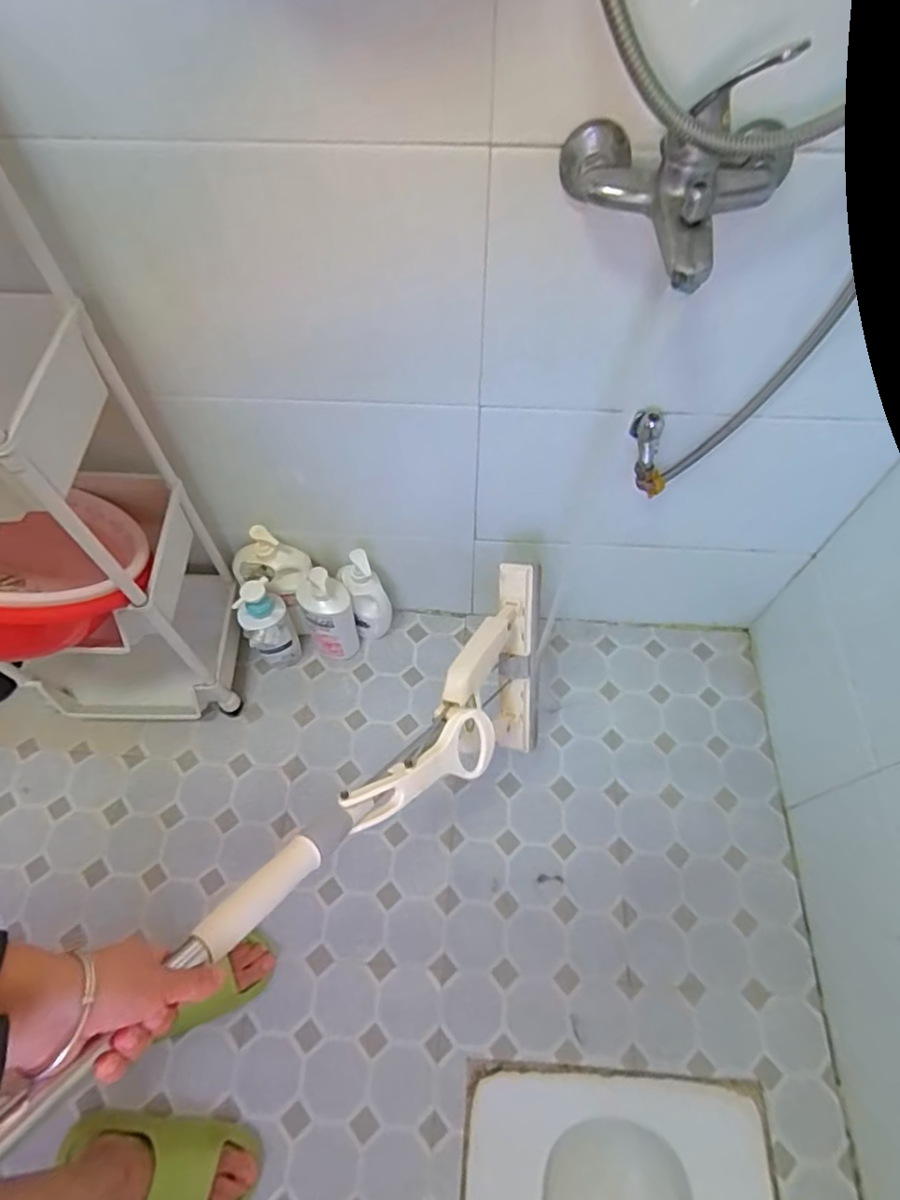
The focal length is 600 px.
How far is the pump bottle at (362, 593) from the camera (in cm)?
112.1
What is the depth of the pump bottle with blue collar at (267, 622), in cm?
107.8
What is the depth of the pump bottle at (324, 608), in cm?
109.4
